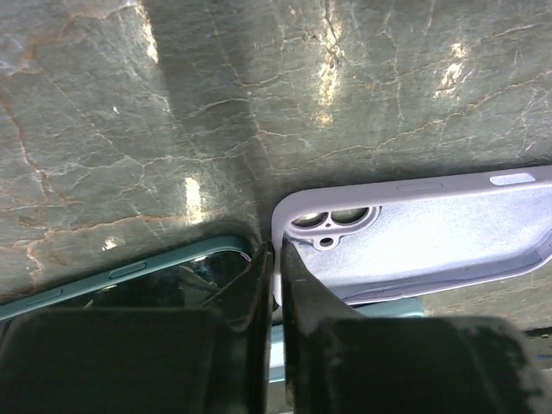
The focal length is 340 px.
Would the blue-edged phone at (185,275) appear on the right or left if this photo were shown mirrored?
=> Right.
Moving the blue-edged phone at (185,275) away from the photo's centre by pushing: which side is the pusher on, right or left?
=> Right.
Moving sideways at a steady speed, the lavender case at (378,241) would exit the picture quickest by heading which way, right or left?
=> Right.
